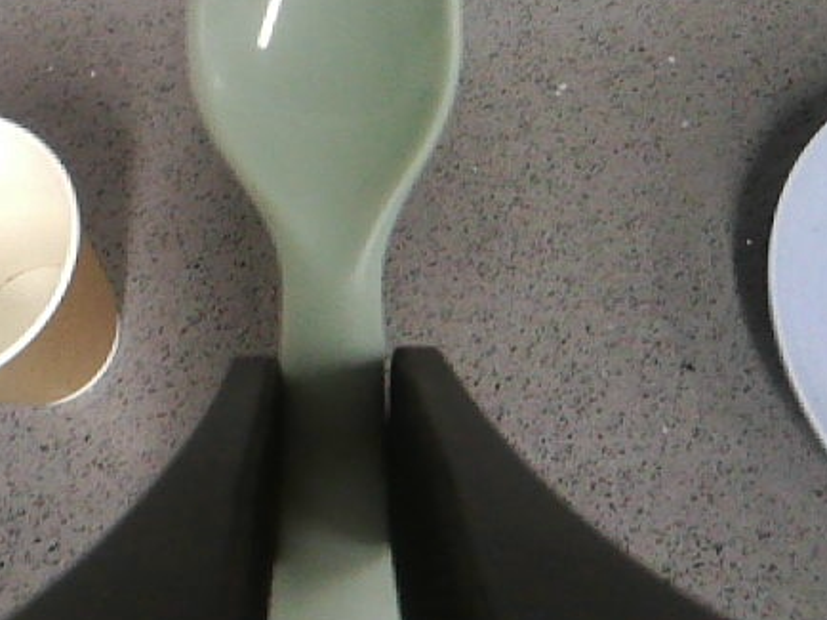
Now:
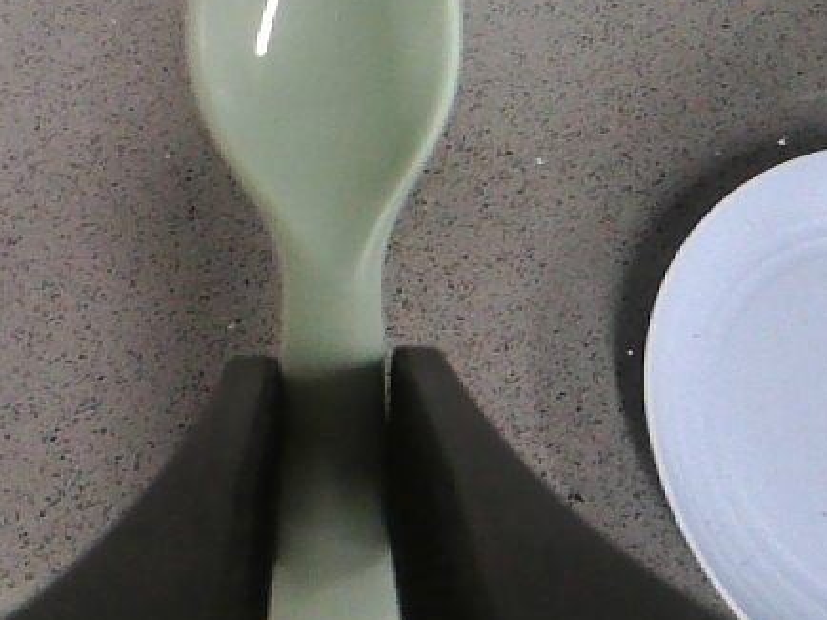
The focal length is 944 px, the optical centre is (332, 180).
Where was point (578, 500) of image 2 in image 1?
[689, 370]
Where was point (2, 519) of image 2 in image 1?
[147, 332]
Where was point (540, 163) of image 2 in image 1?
[672, 61]
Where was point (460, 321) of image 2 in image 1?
[582, 197]
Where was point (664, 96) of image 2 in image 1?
[797, 10]
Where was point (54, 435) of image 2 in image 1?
[197, 263]
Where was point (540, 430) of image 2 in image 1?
[657, 303]
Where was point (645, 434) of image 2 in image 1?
[758, 315]
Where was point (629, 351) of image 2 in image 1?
[748, 241]
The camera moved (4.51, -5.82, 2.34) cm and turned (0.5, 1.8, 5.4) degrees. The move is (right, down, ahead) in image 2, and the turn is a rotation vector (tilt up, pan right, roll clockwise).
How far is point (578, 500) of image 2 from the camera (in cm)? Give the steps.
Match in image 1: (689, 370)
Lens distortion: small
Without the rotation = (689, 370) rotated by (-0.5, -1.8, -5.4) degrees = (673, 344)
Shift in y = 344 - 500 = -156 px
Pixels from centre = 344 - 180 = 164 px
Depth = (focal length * move down - pixels from centre * move ahead) / shift = (944 * (-5.82) - 164 * 2.34) / (-156) = (-5494.08 - 383.76) / (-156) = -5877.84 / (-156) = 37.7 cm
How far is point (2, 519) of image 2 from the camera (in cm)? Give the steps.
Match in image 1: (147, 332)
Lens distortion: small
Without the rotation = (147, 332) rotated by (-0.5, -1.8, -5.4) degrees = (131, 360)
Shift in y = 360 - 519 = -159 px
Pixels from centre = 360 - 180 = 180 px
Depth = (focal length * move down - pixels from centre * move ahead) / shift = (944 * (-5.82) - 180 * 2.34) / (-159) = (-5494.08 - 421.2) / (-159) = -5915.28 / (-159) = 37.2 cm
